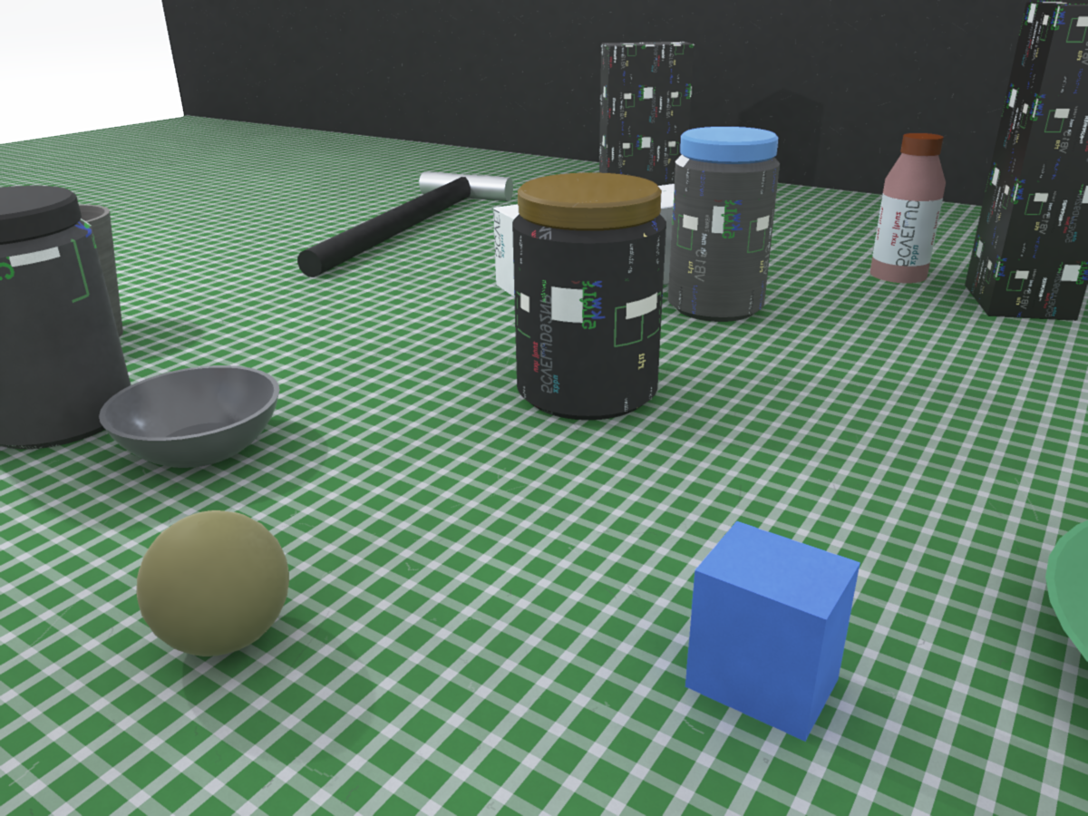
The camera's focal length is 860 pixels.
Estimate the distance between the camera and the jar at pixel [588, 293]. 46.9 cm
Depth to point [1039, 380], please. 55.4 cm
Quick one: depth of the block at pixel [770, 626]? 28.6 cm
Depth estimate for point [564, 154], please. 123.4 cm
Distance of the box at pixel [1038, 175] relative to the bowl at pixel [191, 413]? 58.8 cm
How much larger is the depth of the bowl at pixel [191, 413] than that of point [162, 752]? 21.0 cm
